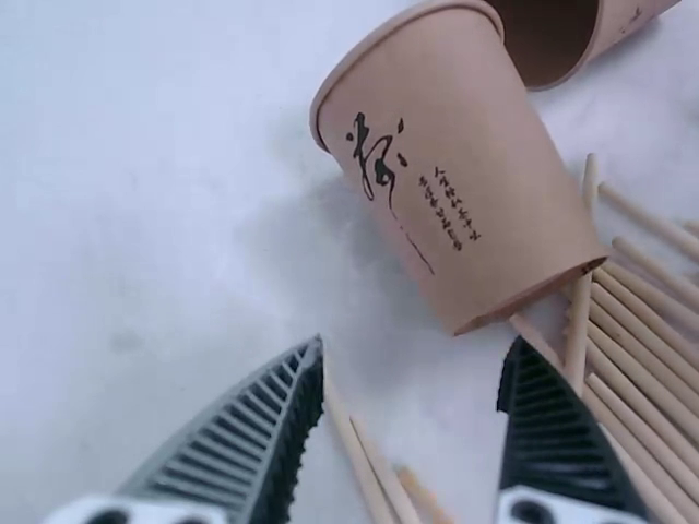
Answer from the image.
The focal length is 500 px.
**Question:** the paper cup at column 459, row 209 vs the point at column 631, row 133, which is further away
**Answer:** The point at column 631, row 133, by depth.

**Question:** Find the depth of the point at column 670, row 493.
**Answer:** It's 134 millimetres away.

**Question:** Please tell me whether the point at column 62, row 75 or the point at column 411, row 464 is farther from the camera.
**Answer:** My answer is the point at column 62, row 75.

